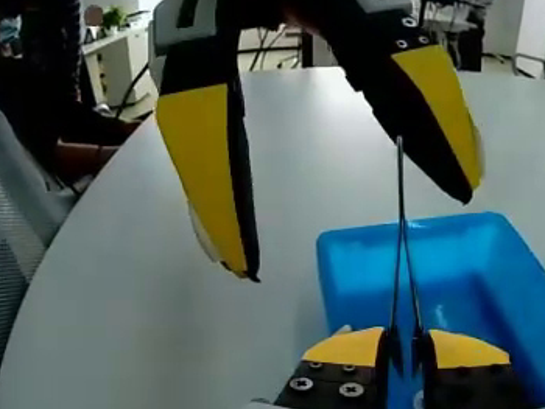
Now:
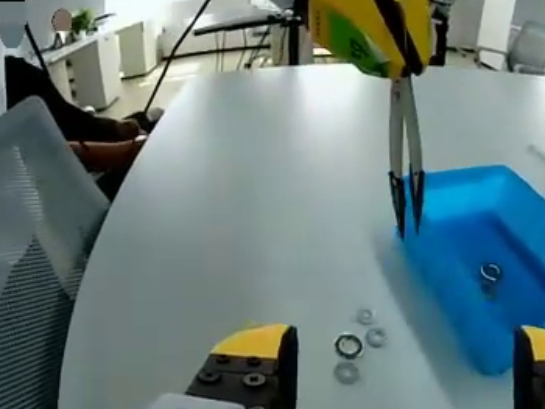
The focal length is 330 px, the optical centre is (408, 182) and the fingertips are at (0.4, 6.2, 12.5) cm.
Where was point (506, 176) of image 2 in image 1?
[500, 229]
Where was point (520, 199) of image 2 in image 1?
[515, 264]
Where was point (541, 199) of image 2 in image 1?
[541, 272]
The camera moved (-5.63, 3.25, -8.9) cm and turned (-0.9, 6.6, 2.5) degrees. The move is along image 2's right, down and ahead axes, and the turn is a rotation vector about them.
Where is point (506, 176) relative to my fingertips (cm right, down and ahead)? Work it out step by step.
In image 1: (500, 229)
Lens distortion: small
With the camera's turn undone = (500, 229) rotated by (0.9, -6.6, -2.5) degrees = (462, 219)
Shift in x = 462 − 506 = -44 px
Pixels from centre = 462 − 408 = 54 px
Depth = (focal length × move right − pixels from centre × move ahead) / shift = (330 × (-5.63) − 54 × (-8.9)) / (-44) = (-1857.9 − (-480.6)) / (-44) = -1377.3 / (-44) = 31.3 cm
Right of the camera ≈ 9.7 cm
Down from the camera ≈ -0.6 cm
Offset = (right, down, depth) − fingertips = (9.7, -0.6, 31.3) − (0.4, 6.2, 12.5) = (9.3, -6.8, 18.8) cm
Between the fingers? no
